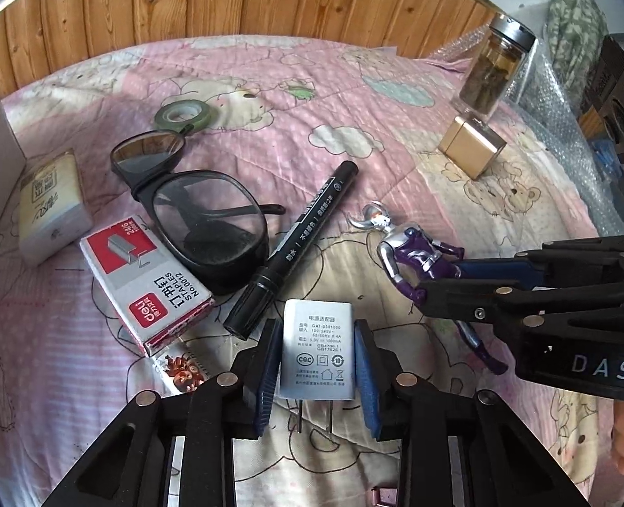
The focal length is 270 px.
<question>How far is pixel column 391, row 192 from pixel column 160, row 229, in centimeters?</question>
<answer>~15 centimeters</answer>
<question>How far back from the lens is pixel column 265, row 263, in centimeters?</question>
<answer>~13 centimeters</answer>
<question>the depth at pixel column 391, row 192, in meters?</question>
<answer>~0.19 meters</answer>
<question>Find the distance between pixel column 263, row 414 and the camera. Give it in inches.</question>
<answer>~3 inches</answer>
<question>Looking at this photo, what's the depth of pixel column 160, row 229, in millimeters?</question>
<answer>~114 millimeters</answer>
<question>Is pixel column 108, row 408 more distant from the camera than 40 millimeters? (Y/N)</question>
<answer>Y</answer>
